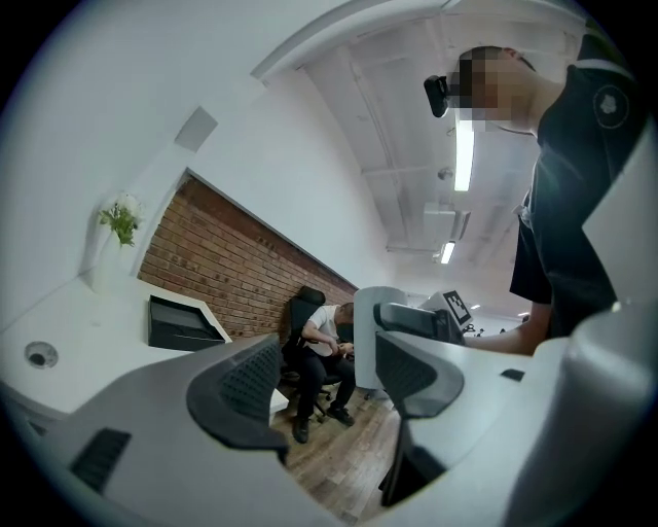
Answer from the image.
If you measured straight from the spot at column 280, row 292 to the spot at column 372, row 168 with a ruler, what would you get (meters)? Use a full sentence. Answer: The Euclidean distance from the spot at column 280, row 292 to the spot at column 372, row 168 measures 2.18 m.
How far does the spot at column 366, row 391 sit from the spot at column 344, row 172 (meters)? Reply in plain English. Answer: Straight-line distance, the spot at column 344, row 172 to the spot at column 366, row 391: 2.91 m.
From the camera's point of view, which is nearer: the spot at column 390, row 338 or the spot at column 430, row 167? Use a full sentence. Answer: Measured from the camera, the closer of the spot at column 390, row 338 and the spot at column 430, row 167 is the spot at column 390, row 338.
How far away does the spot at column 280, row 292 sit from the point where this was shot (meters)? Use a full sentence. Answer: The distance between the camera and the spot at column 280, row 292 comes out to 1.45 m.
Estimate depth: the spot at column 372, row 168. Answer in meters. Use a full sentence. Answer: From the viewpoint of this photo, the spot at column 372, row 168 is 2.11 m away.
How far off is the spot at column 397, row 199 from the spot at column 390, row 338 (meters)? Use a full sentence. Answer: The actual distance between the spot at column 390, row 338 and the spot at column 397, row 199 is close to 2.95 m.
